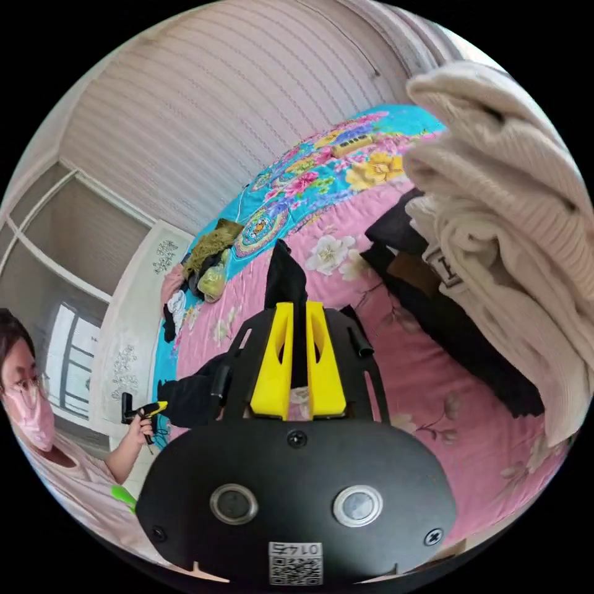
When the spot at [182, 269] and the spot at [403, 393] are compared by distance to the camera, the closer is the spot at [403, 393].
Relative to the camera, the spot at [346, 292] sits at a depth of 333 mm.
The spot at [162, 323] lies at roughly 1157 mm from the camera.
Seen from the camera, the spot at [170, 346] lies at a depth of 955 mm.
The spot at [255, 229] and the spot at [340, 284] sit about 553 mm from each other.
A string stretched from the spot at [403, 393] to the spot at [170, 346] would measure 1247 mm.
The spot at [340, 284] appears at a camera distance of 348 mm.
